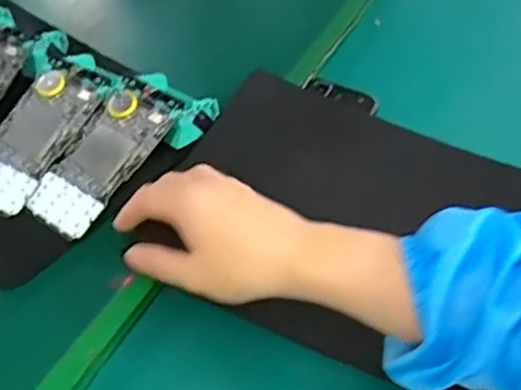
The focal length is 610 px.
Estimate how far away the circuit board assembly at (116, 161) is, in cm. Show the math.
Edge pixels: (176, 91), (56, 232)
True size ≈ 15.3 cm
Size in pixels = √((176 - 56)² + (232 - 91)²) = 185 px
Distance from the camera = focal length · true size / size in pixels = 610 · 15.3 / 185 = 50.4 cm
